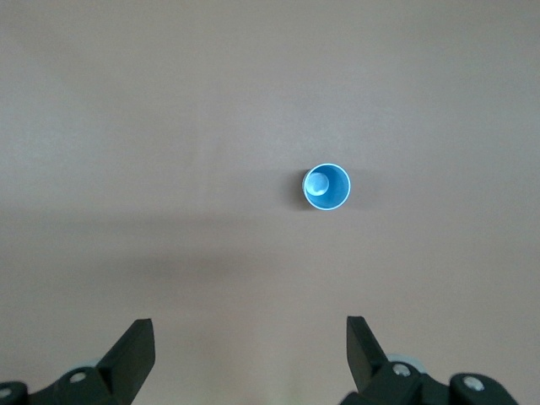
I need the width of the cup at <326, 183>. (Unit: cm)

9.1cm.

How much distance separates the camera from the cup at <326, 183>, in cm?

63.4cm.

